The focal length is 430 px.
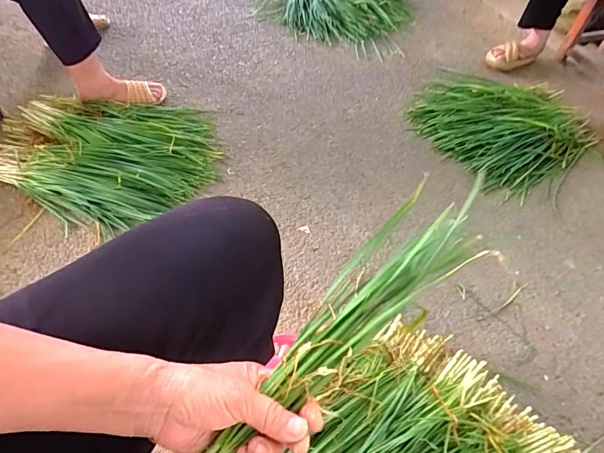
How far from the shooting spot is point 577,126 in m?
1.38

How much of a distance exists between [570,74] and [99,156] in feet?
5.92

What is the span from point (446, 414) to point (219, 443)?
0.46 meters

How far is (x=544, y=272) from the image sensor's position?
1.07 metres

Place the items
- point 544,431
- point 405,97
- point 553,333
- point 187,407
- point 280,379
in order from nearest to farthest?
1. point 187,407
2. point 280,379
3. point 544,431
4. point 553,333
5. point 405,97

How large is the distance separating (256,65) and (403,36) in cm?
71.8

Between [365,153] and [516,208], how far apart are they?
45.8 cm

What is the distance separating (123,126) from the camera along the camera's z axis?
125.6 centimetres

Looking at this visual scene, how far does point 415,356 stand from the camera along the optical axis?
77.3cm

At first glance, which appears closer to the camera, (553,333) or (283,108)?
(553,333)

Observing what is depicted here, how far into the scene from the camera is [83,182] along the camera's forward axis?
1.05m

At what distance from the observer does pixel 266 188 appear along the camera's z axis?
4.023 ft

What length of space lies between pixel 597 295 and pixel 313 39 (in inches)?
65.83

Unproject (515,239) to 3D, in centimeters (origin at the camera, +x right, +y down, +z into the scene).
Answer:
(55.3, 3.5, 113.0)

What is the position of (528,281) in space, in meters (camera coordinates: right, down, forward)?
(0.544, 0.132, 1.047)

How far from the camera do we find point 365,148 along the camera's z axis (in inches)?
54.60

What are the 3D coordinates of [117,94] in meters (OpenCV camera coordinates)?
(-0.649, -0.462, 1.469)

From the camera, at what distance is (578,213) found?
4.002 feet

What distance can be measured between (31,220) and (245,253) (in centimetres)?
83.5

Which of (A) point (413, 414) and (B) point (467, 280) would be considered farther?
(B) point (467, 280)

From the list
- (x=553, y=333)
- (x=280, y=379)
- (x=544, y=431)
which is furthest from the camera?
(x=553, y=333)

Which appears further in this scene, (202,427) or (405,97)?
(405,97)

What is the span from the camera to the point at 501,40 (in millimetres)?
1994
